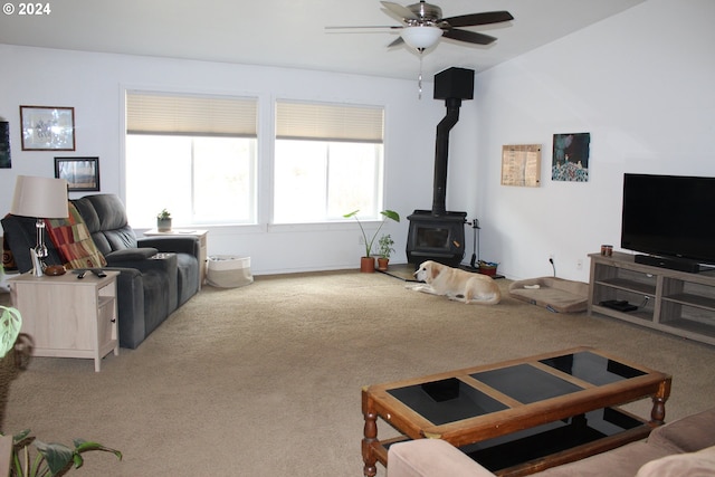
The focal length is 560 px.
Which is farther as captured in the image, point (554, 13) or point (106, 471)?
point (554, 13)

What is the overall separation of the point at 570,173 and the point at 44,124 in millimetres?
5489

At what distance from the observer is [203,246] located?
19.6 ft

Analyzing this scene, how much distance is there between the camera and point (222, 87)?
20.9ft

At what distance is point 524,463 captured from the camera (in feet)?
7.53

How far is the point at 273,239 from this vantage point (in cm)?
682

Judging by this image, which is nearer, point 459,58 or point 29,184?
point 29,184

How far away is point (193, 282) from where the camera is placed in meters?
5.44

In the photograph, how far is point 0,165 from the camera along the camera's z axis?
5621 mm

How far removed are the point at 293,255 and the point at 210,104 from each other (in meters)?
2.04

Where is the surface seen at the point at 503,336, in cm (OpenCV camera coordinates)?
(118, 80, 450)

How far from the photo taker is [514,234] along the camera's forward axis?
22.0 ft

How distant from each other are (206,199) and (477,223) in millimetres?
3446

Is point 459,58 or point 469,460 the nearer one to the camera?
point 469,460

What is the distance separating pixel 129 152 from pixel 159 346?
9.68 feet

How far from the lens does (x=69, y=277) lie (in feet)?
11.8

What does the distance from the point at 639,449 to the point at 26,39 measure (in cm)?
604

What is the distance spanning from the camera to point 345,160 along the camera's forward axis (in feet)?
23.9

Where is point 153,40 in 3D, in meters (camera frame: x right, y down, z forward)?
(-2.03, -1.97, 5.54)

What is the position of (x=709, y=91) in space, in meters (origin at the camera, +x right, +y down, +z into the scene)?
(2.88, -1.21, 4.55)

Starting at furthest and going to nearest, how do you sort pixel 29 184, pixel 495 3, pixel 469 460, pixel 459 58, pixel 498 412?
1. pixel 459 58
2. pixel 495 3
3. pixel 29 184
4. pixel 498 412
5. pixel 469 460

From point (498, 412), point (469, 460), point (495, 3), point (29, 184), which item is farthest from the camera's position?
point (495, 3)

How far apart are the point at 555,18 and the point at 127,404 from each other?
4974 millimetres
